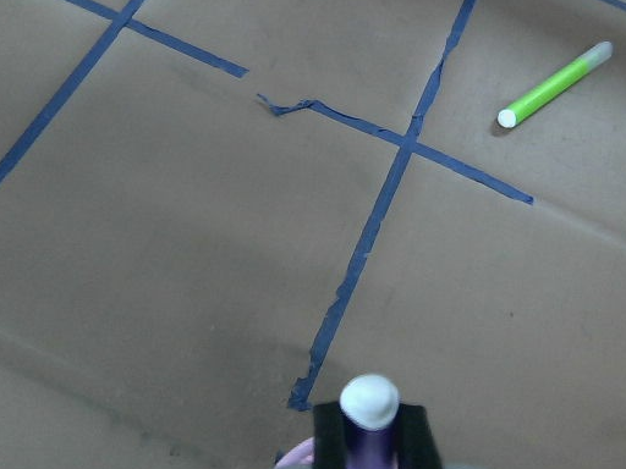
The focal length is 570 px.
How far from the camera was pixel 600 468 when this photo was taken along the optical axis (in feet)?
1.136

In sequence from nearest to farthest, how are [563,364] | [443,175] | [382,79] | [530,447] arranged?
[530,447]
[563,364]
[443,175]
[382,79]

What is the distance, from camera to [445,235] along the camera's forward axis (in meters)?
0.398

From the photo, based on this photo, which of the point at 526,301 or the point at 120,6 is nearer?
the point at 526,301

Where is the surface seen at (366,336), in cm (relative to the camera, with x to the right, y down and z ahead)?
(3.4, 6.6, 36.3)

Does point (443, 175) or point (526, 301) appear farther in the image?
point (443, 175)

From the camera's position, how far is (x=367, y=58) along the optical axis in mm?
452

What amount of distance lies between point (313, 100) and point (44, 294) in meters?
0.229

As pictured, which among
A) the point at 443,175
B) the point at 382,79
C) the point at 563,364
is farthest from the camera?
the point at 382,79

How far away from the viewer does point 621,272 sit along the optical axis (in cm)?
40.1

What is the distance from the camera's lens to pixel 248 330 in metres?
0.356

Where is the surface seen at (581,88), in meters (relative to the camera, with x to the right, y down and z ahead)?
(0.225, -0.122, 0.465)

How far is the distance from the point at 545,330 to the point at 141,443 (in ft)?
0.872

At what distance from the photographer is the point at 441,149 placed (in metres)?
0.425

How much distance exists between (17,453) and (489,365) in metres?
0.283

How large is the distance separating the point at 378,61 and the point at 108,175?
0.736ft

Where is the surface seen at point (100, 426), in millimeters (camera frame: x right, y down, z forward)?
(-120, 109, 326)

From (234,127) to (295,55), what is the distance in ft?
0.272

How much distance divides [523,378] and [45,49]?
408mm

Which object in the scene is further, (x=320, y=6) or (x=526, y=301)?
(x=320, y=6)

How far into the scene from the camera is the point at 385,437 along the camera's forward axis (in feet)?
0.479

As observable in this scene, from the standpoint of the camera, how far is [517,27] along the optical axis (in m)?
0.484

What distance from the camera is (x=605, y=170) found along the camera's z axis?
0.435m
